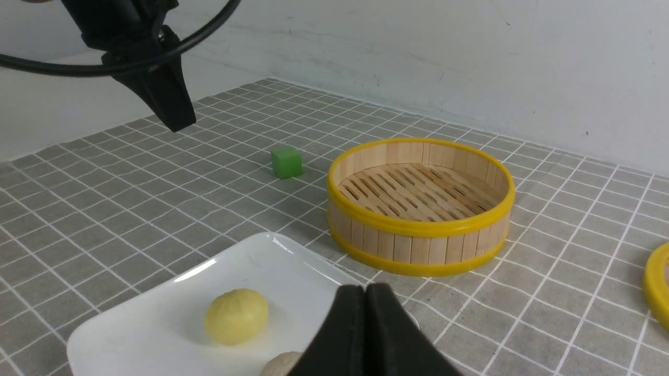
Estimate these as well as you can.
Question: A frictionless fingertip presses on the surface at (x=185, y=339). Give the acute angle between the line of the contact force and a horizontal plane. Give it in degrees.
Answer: Approx. 88 degrees

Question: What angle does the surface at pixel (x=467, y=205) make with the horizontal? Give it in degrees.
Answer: Approx. 1 degree

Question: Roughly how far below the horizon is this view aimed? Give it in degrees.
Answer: Approx. 29 degrees

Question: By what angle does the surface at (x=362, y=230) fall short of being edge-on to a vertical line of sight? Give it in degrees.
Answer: Approx. 1 degree

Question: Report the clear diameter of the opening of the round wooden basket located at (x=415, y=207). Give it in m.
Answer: Approx. 0.210 m

